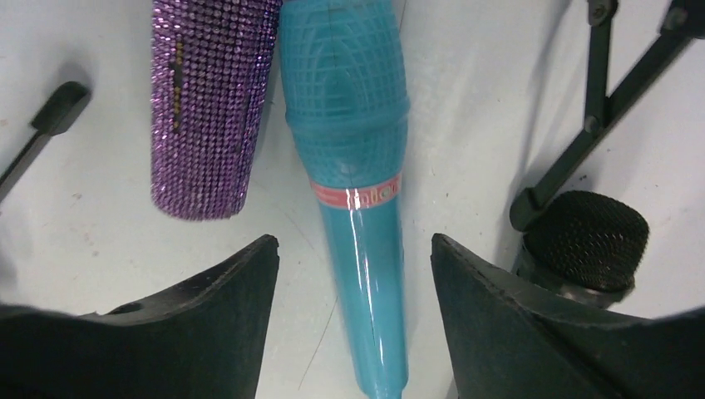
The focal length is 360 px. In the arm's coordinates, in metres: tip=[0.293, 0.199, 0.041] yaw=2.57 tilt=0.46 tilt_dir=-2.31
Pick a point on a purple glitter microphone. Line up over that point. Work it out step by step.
Purple glitter microphone: at (208, 100)
Where the gripper would land: (354, 242)
Gap right in the picture ≈ -0.047 m
Gap up in the picture ≈ 0.060 m
Picture right, in the arm's axes = (cos(yaw), sin(yaw)) = (cos(2.57), sin(2.57)) = (-0.841, 0.541)
Picture up, in the arm's axes = (-sin(yaw), cos(yaw)) = (-0.541, -0.841)
Move = gap right · picture right + gap up · picture up = -0.047 · (-0.841, 0.541) + 0.060 · (-0.541, -0.841) = (0.007, -0.076) m
Target = tip + move = (0.293, 0.199) + (0.007, -0.076) = (0.300, 0.123) m
Distance to move = √(0.007² + (-0.076)²) = 0.076 m
Lined up before moving (within 0.02 m)? 0.076 ≥ 0.02, so no
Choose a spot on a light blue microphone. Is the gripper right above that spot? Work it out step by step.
Light blue microphone: at (362, 166)
Where the gripper would land: (354, 242)
Gap right in the picture ≈ 0.003 m
Gap up in the picture ≈ 0.036 m
Picture right, in the arm's axes = (cos(yaw), sin(yaw)) = (cos(2.57), sin(2.57)) = (-0.841, 0.541)
Picture up, in the arm's axes = (-sin(yaw), cos(yaw)) = (-0.541, -0.841)
Move = gap right · picture right + gap up · picture up = 0.003 · (-0.841, 0.541) + 0.036 · (-0.541, -0.841) = (-0.022, -0.029) m
Target = tip + move = (0.293, 0.199) + (-0.022, -0.029) = (0.271, 0.170) m
Distance to move = √((-0.022)² + (-0.029)²) = 0.036 m
Lined up (within 0.02 m)? 0.036 ≥ 0.02, so no
